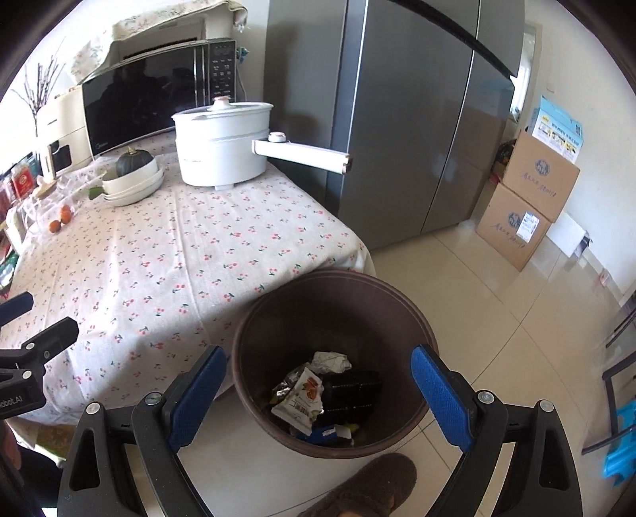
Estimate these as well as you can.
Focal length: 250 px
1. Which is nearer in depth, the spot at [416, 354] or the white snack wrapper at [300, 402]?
spot at [416, 354]
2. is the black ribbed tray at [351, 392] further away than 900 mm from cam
No
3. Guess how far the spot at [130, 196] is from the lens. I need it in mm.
400
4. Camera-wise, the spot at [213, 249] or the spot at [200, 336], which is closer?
spot at [200, 336]
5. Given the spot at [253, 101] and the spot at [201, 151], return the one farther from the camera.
spot at [253, 101]
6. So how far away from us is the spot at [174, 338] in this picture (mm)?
249
